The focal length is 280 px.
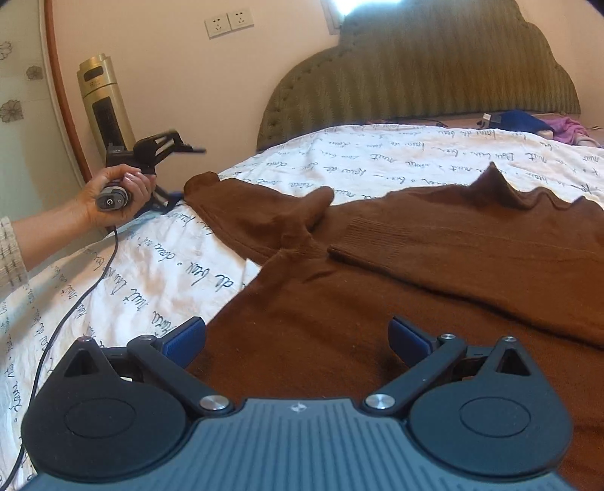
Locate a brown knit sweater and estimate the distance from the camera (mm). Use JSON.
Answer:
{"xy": [396, 272], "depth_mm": 207}

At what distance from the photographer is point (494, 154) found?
1.230ft

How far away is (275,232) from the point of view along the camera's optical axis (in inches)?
10.66

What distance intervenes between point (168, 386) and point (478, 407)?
77 mm

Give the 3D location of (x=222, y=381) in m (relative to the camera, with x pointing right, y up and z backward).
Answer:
(-0.048, -0.080, -0.160)

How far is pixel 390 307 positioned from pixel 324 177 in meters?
0.267

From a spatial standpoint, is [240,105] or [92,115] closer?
[92,115]

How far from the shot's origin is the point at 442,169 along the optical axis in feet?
1.223

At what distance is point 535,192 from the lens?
24.2 cm

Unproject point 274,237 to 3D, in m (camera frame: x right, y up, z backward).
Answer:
(-0.024, 0.016, -0.269)

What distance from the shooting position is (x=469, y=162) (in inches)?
14.74

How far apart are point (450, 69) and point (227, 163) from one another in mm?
1036

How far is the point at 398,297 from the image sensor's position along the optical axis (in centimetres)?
18.7

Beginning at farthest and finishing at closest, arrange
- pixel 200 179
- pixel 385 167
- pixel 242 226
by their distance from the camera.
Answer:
pixel 200 179
pixel 385 167
pixel 242 226

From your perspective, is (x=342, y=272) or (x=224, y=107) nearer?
(x=342, y=272)

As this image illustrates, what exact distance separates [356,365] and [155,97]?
43.29 inches

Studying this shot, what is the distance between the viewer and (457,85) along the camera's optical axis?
3.053ft

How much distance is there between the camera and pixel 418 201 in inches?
11.43
